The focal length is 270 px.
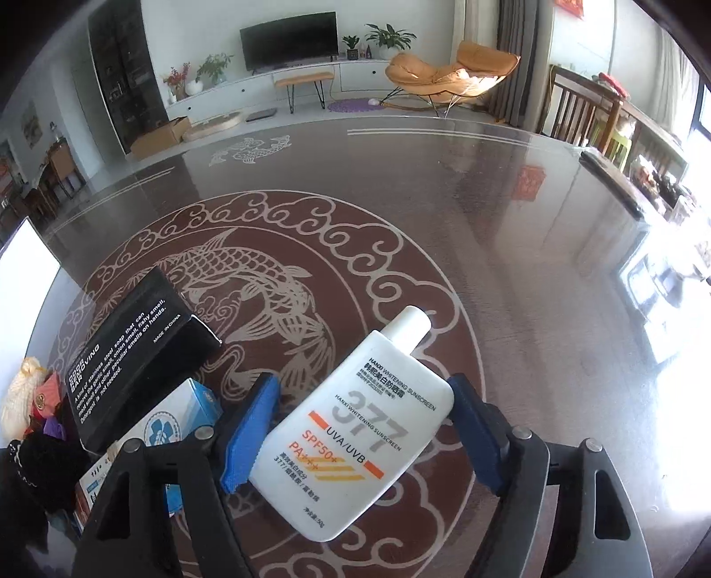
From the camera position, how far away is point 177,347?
112 mm

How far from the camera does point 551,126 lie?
1.390 m

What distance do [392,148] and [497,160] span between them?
0.125 metres

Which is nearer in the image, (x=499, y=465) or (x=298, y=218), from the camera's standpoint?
(x=499, y=465)

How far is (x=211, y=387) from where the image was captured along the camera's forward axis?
0.421 ft

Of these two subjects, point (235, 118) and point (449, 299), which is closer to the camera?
point (449, 299)

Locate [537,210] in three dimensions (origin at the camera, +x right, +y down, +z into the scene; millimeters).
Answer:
(165, -89, 205)

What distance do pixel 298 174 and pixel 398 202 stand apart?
4.21 inches

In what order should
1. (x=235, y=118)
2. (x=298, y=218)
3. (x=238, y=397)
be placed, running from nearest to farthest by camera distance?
(x=238, y=397), (x=298, y=218), (x=235, y=118)

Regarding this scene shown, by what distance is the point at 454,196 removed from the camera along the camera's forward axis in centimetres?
21.3

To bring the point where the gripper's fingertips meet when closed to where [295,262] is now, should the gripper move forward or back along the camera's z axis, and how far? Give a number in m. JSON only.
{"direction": "forward", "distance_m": 0.045}

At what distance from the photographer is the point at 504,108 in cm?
162.4

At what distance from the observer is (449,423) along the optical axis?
0.115 metres

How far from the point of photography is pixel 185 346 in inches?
4.54

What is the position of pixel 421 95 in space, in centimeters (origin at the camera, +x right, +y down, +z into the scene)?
(37.4, -128.7, 127.7)

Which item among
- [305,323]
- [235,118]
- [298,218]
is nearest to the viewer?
[305,323]

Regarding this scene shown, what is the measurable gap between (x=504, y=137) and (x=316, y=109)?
6.929 ft

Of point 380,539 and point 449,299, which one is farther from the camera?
point 449,299

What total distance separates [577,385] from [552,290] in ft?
0.226

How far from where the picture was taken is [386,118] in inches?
13.08

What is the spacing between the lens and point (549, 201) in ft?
0.708

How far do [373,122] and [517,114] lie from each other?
2.227 m

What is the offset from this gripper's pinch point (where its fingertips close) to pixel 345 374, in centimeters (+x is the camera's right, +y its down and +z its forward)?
(-0.7, -1.0, -2.3)

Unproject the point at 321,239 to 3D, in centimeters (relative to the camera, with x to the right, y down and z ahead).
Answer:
(-2.7, -4.6, 18.6)

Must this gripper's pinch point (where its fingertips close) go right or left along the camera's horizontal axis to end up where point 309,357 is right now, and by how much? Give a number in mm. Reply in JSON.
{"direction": "left", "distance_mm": 27}

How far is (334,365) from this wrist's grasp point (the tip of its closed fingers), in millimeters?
16

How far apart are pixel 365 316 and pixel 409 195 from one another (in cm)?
12.2
